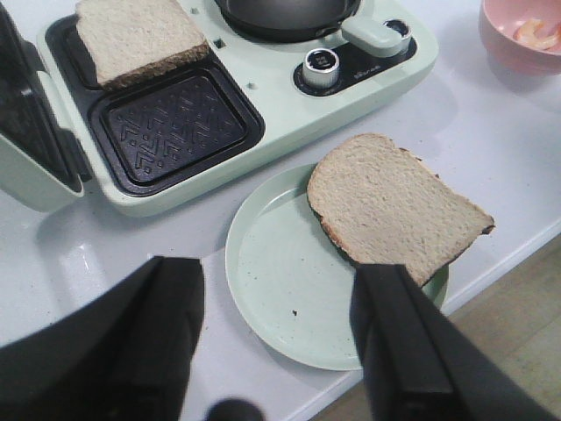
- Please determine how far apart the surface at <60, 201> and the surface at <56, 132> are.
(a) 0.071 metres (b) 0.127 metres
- (a)
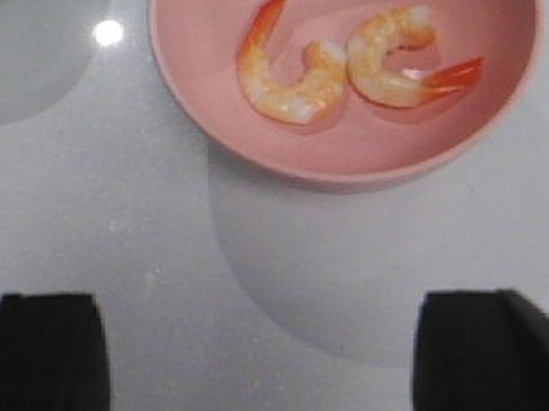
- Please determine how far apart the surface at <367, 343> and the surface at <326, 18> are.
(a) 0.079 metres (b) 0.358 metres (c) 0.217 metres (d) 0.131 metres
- (d)
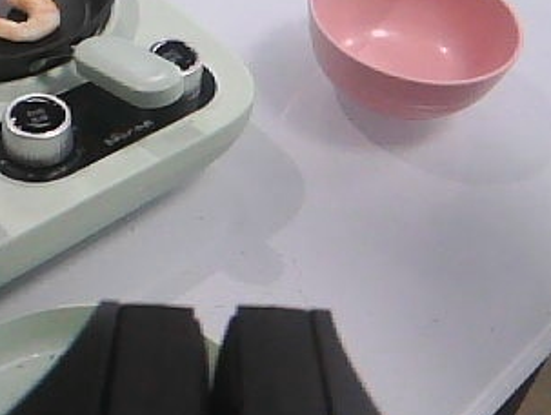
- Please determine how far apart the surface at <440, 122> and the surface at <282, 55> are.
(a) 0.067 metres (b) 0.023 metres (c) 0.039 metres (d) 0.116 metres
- (d)
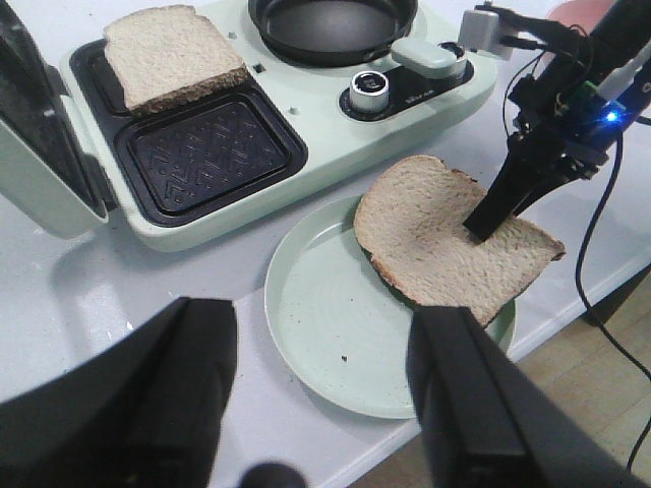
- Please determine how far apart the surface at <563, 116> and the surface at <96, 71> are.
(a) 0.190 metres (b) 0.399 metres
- (b)
